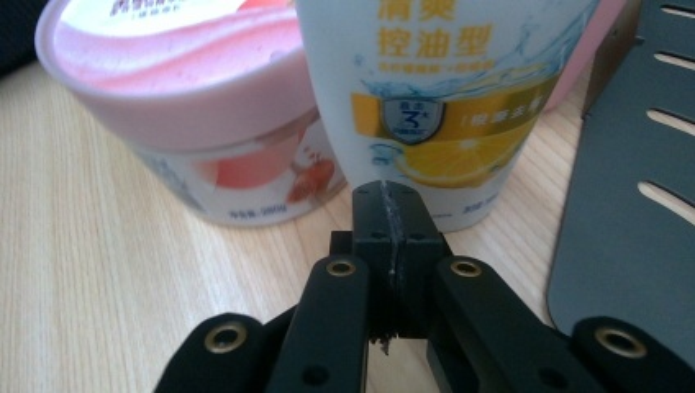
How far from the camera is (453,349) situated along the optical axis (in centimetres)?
7.0

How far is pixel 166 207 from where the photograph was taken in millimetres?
151

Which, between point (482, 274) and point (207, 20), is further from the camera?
point (207, 20)

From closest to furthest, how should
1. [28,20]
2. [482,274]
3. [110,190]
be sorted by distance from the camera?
1. [482,274]
2. [110,190]
3. [28,20]

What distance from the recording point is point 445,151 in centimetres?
9.4

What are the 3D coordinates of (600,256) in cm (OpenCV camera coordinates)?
(8.8, 2.0, 12.2)

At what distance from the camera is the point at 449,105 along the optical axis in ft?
0.266

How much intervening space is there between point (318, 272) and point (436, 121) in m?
0.045

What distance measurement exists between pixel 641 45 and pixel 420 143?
0.162 m

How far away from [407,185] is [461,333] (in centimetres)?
4.3

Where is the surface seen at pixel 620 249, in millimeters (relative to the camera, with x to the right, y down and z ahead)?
(95, 18, 122)

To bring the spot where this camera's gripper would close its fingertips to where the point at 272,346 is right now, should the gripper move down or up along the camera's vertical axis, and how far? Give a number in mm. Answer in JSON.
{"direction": "down", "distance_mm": 18}

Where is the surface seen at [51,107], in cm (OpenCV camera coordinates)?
(-16.0, -4.9, 19.3)

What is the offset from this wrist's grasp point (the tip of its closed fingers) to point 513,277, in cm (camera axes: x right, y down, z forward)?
(4.9, 1.9, 1.0)

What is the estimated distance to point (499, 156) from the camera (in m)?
0.099

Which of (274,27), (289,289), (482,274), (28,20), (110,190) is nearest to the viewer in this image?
(482,274)

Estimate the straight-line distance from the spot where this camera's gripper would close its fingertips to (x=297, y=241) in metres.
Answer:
0.038

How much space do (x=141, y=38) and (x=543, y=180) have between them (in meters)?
0.146

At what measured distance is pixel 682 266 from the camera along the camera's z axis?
118 millimetres

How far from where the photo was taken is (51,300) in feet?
0.440

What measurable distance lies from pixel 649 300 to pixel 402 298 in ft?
0.304

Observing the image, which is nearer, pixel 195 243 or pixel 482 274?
pixel 482 274

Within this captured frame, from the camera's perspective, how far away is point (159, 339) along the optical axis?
122 millimetres

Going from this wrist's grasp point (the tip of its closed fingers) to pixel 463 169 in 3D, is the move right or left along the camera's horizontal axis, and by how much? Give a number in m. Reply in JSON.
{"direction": "right", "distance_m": 0.024}

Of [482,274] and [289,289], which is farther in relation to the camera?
[289,289]

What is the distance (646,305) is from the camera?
0.113 m
